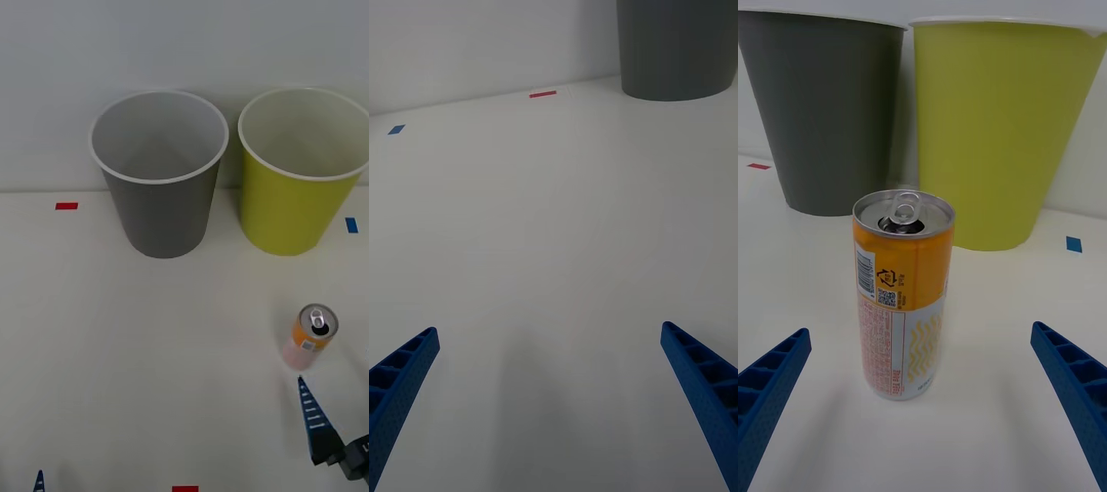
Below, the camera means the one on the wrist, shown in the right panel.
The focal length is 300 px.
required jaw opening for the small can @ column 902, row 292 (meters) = 0.05
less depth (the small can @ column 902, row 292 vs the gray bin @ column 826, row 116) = small can
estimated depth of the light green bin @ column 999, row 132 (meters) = 0.29
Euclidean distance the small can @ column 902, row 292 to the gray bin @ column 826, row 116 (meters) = 0.28
